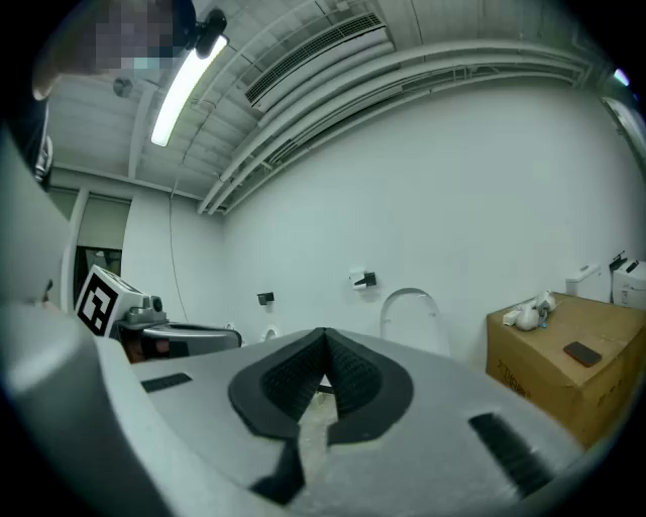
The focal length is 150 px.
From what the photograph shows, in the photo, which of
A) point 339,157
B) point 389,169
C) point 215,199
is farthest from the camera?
point 215,199

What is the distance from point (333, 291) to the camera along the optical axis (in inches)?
50.13

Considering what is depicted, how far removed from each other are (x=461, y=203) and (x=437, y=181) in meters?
0.239

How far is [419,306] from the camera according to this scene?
0.773m

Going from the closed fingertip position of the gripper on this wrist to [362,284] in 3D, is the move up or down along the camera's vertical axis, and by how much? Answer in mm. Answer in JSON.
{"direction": "down", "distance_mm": 170}

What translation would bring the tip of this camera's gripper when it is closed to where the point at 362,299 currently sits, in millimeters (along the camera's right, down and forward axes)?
(299, 308, 1036)

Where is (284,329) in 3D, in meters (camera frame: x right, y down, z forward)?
(-0.447, 0.830, 1.518)

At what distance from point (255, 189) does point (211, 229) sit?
107.3 centimetres

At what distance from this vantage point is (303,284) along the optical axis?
1.437m

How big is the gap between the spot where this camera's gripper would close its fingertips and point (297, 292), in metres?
1.426

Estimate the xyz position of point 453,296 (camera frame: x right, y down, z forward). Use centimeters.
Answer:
(85.1, 28.8, 81.8)

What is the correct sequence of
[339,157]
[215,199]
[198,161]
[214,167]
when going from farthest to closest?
[215,199]
[214,167]
[198,161]
[339,157]

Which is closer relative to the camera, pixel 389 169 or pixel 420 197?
pixel 420 197

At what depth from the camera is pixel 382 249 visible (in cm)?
110.1

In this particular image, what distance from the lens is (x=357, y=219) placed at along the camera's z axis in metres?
1.217

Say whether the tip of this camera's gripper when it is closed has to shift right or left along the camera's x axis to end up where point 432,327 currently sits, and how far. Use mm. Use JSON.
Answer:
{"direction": "right", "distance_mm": 604}

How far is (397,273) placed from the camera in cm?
103.1

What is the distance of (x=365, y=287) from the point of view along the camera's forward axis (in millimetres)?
1047

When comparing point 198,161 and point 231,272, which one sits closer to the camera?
point 198,161

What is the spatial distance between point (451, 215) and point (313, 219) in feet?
3.760

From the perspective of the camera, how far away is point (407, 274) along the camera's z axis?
99.3cm

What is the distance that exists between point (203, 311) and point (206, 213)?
63.15 inches

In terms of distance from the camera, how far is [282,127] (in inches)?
51.06

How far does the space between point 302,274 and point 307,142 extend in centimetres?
145.8

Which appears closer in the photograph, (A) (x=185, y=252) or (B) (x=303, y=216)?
(B) (x=303, y=216)

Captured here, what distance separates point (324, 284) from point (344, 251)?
337 mm

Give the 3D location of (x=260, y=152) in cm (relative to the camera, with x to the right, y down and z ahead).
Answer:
(-71.0, -110.3, 143.1)
